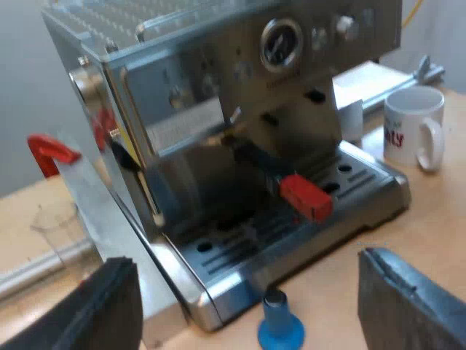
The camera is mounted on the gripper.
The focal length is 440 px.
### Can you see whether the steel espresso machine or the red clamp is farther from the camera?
The red clamp.

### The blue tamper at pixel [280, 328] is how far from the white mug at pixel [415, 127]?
35.5 cm.

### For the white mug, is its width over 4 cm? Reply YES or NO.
YES.

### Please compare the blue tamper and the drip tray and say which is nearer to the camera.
The blue tamper.

